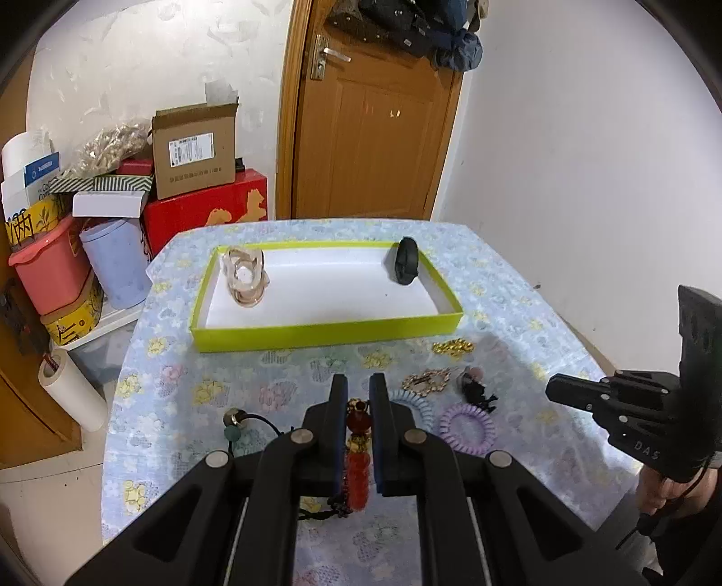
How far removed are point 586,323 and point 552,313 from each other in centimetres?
98.4

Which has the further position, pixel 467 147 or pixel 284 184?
pixel 467 147

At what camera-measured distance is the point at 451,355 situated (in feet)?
0.915

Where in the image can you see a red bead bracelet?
(358, 455)

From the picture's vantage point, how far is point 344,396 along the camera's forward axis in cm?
10.3

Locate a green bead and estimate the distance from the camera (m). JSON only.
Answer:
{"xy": [235, 428], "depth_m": 0.181}

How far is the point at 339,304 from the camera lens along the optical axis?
0.315m

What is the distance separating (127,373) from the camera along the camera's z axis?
7.79 inches

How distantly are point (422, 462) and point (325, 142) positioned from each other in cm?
107.7

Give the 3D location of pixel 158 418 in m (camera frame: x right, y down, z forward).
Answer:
(-0.168, 0.092, 0.177)

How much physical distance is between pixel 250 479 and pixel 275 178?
1051mm

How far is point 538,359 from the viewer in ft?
0.944

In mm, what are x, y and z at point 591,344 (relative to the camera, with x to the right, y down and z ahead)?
(1122, 168, 965)

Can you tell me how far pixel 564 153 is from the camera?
2.663 feet

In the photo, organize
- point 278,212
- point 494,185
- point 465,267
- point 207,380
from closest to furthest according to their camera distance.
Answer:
point 207,380, point 465,267, point 278,212, point 494,185

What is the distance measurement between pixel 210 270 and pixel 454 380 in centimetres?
29.5

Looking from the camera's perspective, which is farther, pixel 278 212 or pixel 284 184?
pixel 278 212

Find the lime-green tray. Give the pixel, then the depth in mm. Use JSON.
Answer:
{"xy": [325, 334], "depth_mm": 254}

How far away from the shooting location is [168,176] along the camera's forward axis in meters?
0.562

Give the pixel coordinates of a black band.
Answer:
(407, 265)

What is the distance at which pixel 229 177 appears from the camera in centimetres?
68.9
